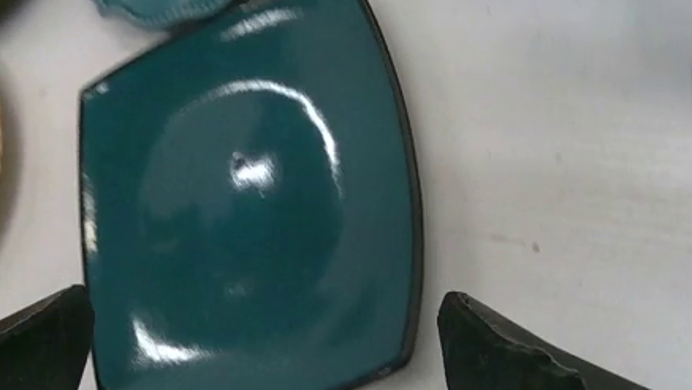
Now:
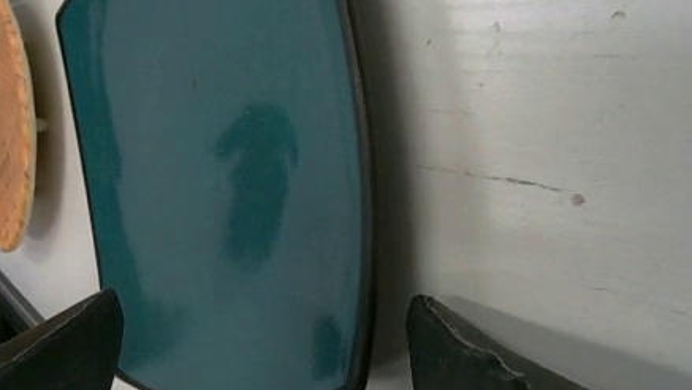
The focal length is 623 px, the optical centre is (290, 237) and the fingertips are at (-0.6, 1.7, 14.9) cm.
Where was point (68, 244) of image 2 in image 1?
out of view
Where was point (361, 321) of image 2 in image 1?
[412, 307]
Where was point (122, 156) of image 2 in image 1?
[143, 211]
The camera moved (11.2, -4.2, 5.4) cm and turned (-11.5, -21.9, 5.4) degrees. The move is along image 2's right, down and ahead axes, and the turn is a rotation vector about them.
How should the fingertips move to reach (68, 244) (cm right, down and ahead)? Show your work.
Match in image 1: out of view, so can't triangulate
Depth ~ 38.1 cm
Right of the camera = (x - centre x) * depth / focal length = (68 - 290) * 38.1 / 623 = -13.6 cm
Down from the camera = (y - centre y) * depth / focal length = (244 - 237) * 38.1 / 623 = 0.4 cm
From the fingertips = (right, down, depth) - fingertips = (-13.6, 0.4, 38.1) - (-0.6, 1.7, 14.9) = (-13.0, -1.3, 23.2) cm
If I closed now, would that point be between the fingertips? no
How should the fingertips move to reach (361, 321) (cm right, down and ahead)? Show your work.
Match in image 1: (412, 307)
Lens distortion: small
Without the rotation = (412, 307) rotated by (11.5, 21.9, -5.4) degrees = (696, 155)
Parallax in x = 696 - 361 = 335 px
Pixels from centre = 696 - 290 = 406 px
Depth = (focal length * move right - pixels from centre * move ahead) / parallax = (623 * 11.2 - 406 * 5.4) / 335 = (6977.6 - 2192.4) / 335 = 4785.2 / 335 = 14.3 cm
Right of the camera = (x - centre x) * depth / focal length = (361 - 290) * 14.3 / 623 = 1.6 cm
Down from the camera = (y - centre y) * depth / focal length = (321 - 237) * 14.3 / 623 = 1.9 cm
From the fingertips = (right, down, depth) - fingertips = (1.6, 1.9, 14.3) - (-0.6, 1.7, 14.9) = (2.2, 0.2, -0.6) cm
If I closed now, would that point be between the fingertips? maybe
